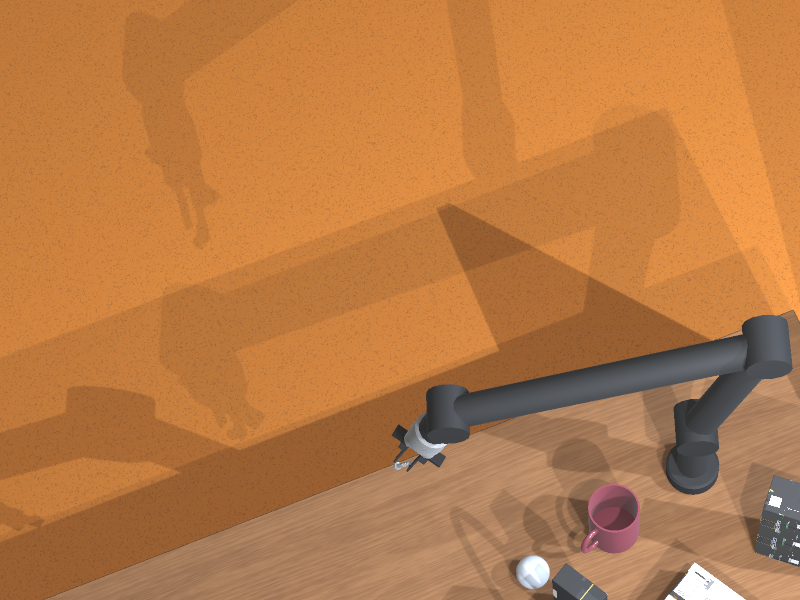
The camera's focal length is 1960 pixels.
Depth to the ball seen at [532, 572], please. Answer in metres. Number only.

3.30

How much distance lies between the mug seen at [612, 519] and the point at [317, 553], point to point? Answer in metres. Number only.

0.51

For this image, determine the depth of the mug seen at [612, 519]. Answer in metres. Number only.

3.38

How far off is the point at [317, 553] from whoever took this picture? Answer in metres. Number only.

3.41

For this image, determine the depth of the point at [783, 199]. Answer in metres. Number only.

4.31

